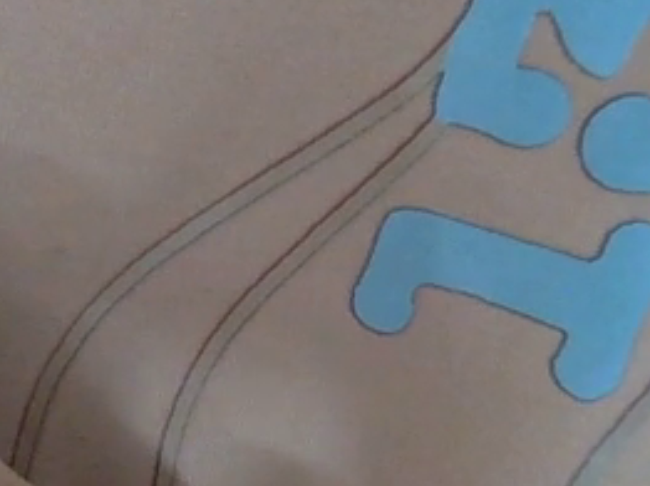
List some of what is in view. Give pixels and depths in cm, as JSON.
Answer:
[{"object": "orange-tan t-shirt", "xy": [63, 11], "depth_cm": 9.4}]

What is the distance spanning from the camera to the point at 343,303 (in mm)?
100

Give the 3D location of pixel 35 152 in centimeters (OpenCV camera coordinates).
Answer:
(-2.9, -0.9, 9.7)

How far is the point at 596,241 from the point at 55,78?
0.056 meters

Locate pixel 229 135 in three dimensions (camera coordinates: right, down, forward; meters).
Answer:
(-0.010, -0.011, 0.097)

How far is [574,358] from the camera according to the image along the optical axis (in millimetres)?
102

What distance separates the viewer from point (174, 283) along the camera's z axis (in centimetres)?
10.0

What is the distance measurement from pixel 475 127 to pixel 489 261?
1.3 cm

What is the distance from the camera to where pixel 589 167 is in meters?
0.098

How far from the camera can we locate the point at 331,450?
0.341 feet

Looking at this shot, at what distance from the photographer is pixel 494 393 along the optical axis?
4.04 inches

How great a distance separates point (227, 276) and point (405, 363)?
0.81 inches

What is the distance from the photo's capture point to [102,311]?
10.0cm

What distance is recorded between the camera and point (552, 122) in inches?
3.81
